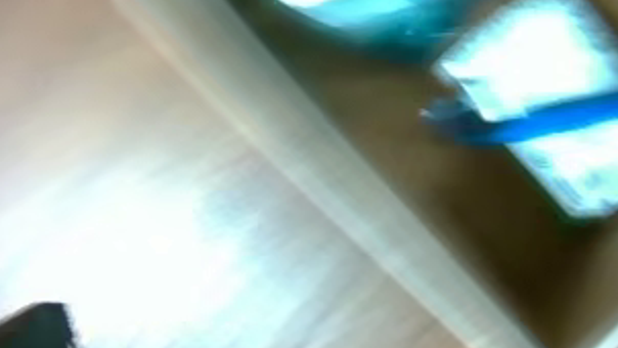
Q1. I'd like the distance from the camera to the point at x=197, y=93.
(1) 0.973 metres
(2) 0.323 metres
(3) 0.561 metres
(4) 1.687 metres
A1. 2

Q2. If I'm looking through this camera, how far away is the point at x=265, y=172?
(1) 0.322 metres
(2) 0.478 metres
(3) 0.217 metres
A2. 1

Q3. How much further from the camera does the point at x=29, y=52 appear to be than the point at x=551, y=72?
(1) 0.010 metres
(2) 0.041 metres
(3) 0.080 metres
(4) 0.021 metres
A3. 3

